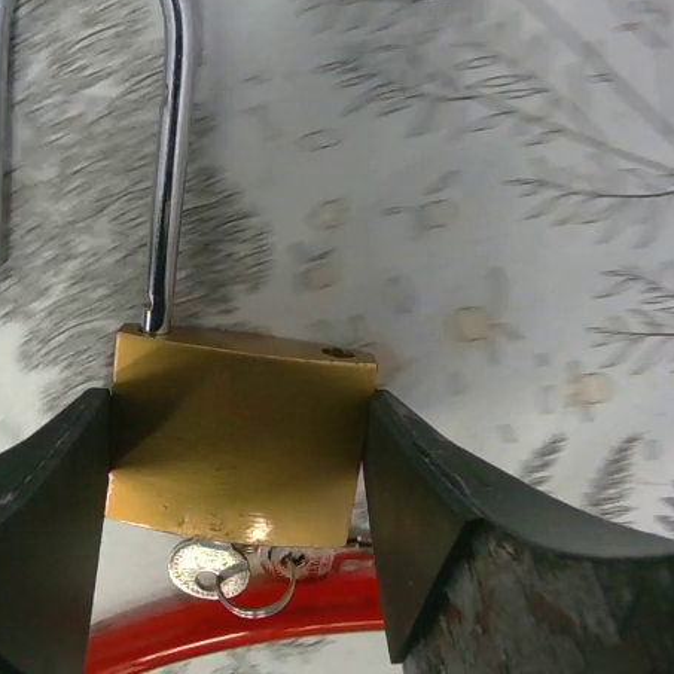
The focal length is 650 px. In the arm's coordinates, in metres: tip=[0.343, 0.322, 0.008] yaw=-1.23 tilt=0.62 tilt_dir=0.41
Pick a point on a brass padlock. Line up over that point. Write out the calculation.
Brass padlock: pixel (238, 420)
Going straight down, the gripper lands at: (239, 403)
Error right in the picture ≈ 0.000 m
Error up in the picture ≈ 0.001 m
Picture right, in the arm's axes = (cos(yaw), sin(yaw)) = (cos(-1.23), sin(-1.23)) = (0.334, -0.942)
Picture up, in the arm's axes = (-sin(yaw), cos(yaw)) = (0.942, 0.334)
Move = error right × picture right + error up × picture up = 0.000 × (0.334, -0.942) + 0.001 × (0.942, 0.334) = (0.001, 0.000) m
Goal = tip + move = (0.343, 0.322) + (0.001, 0.000) = (0.344, 0.322) m
Length of the move = √(0.001² + 0.000²) = 0.001 m
Lined up before moving (within 0.02 m)? 0.001 < 0.02, so yes
